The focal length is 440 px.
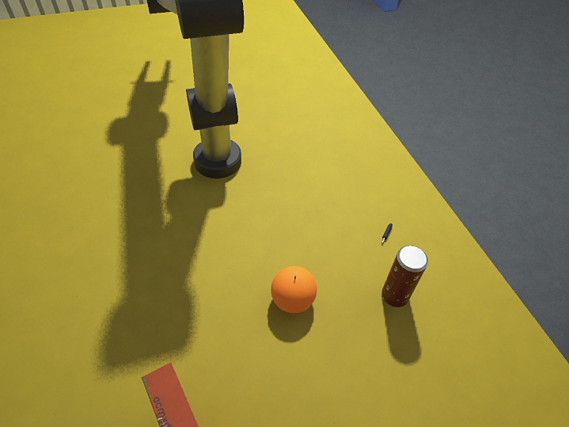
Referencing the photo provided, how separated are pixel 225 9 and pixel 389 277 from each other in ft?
1.70

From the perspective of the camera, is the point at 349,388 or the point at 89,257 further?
the point at 89,257

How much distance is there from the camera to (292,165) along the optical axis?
105.8 centimetres

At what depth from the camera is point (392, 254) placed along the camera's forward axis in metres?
0.91

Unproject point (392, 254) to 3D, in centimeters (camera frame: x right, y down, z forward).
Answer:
(22.2, 8.5, 90.5)

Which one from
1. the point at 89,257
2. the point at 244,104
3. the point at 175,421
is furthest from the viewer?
the point at 244,104

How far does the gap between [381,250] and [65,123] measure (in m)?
0.83

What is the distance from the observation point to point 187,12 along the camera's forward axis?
2.079 feet

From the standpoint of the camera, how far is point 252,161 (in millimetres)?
1061

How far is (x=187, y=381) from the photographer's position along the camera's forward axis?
0.73 metres

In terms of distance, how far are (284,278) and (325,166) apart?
1.231 ft

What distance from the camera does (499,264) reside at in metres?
1.85

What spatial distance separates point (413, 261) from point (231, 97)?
0.48 meters

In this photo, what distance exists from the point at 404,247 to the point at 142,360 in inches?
19.03

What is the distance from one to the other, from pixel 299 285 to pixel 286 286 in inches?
0.92

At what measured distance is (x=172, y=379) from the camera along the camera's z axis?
1.841ft

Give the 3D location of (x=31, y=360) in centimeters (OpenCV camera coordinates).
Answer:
(-41.9, 24.2, 74.8)

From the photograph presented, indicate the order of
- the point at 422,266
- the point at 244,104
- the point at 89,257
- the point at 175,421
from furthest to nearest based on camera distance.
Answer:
the point at 244,104
the point at 89,257
the point at 422,266
the point at 175,421

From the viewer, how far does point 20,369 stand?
0.74 m

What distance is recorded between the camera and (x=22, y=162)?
1.03 meters

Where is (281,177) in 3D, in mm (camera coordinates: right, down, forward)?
(-7, -85, 1032)

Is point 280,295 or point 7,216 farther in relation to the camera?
point 7,216
